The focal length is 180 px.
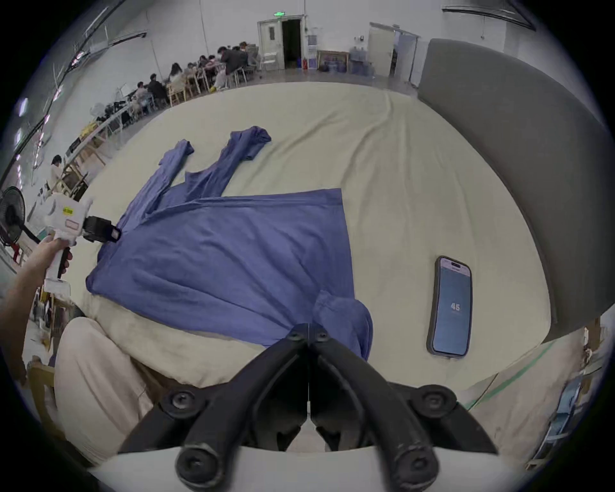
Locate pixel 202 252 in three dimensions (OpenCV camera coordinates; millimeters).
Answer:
(-171, 10, 265)

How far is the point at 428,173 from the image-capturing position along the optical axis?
0.347 meters

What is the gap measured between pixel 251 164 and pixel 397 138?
409 millimetres

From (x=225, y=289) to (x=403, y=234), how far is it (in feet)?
0.929

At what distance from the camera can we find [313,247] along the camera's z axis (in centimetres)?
26.3

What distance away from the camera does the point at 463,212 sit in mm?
288

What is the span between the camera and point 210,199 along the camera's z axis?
1.016ft

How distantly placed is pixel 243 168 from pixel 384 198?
0.293 metres

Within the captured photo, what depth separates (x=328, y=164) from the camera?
1.152 feet

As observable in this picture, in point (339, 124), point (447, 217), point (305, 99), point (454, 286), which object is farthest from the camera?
point (305, 99)

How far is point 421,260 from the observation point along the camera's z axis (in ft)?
0.780

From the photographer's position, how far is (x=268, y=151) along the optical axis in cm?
38.3

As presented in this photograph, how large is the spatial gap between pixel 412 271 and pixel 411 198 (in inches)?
6.05

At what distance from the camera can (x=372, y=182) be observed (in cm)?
32.2

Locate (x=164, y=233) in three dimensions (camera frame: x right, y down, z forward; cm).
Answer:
(-27.4, -2.3, 27.9)

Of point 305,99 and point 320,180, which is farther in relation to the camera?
point 305,99

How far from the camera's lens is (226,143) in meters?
0.423

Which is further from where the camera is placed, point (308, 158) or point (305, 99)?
point (305, 99)

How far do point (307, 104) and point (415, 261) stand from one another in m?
0.680

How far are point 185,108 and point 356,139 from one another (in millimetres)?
1142

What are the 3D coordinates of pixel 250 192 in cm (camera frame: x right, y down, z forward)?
(-10.5, -9.8, 31.6)

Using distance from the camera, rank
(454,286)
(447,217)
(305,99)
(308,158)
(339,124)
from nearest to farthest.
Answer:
1. (454,286)
2. (447,217)
3. (308,158)
4. (339,124)
5. (305,99)

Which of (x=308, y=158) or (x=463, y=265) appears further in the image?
(x=308, y=158)
